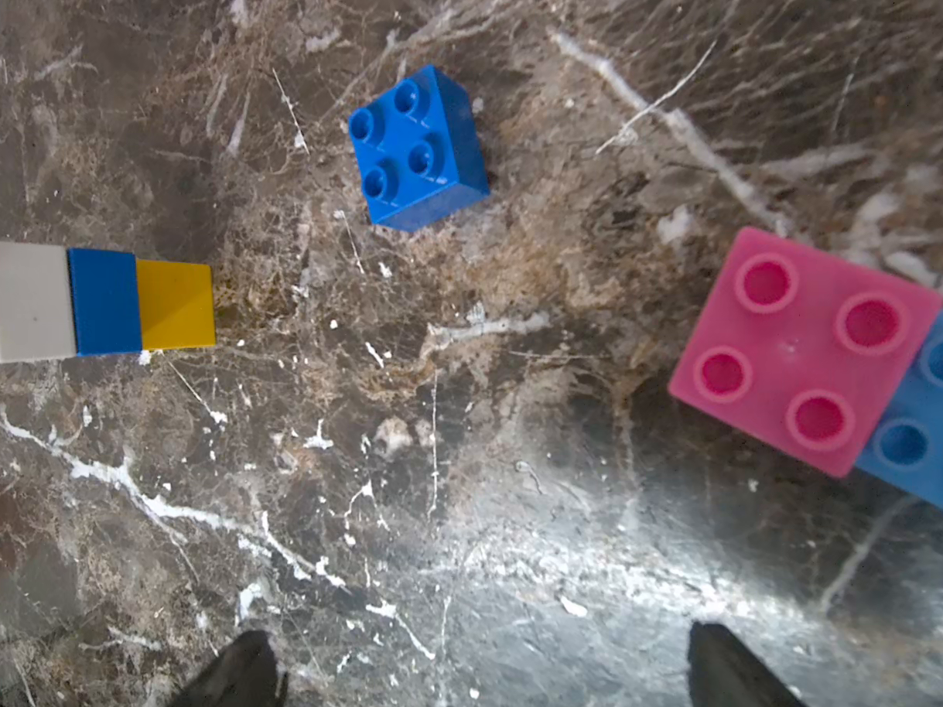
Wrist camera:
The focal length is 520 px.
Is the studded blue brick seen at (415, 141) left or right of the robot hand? left
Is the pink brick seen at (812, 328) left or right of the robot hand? right
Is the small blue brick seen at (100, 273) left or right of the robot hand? left
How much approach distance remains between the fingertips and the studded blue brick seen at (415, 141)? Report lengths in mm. About 86 mm.
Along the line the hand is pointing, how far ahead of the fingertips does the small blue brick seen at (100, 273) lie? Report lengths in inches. Approximately 3.9 in.
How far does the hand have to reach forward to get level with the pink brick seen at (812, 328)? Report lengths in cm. Roughly 1.9 cm.
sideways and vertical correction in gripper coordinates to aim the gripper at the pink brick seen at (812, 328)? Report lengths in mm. 55 mm right, 53 mm up.
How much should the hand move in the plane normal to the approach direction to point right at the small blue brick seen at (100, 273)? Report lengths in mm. 126 mm left, 35 mm up.
